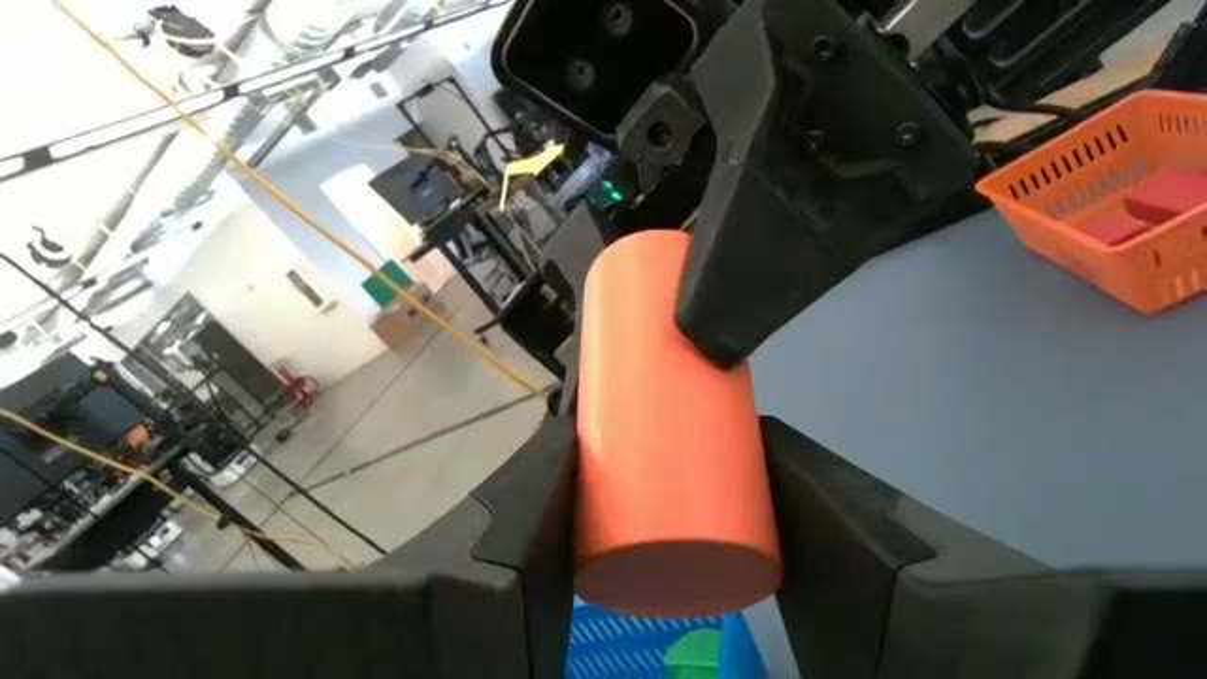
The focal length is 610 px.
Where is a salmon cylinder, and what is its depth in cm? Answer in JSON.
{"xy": [676, 546], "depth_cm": 7.9}
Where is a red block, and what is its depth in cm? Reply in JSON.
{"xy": [1166, 195], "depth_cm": 37.1}
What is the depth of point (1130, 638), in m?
0.036
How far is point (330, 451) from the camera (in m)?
5.062
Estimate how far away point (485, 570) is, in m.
0.059
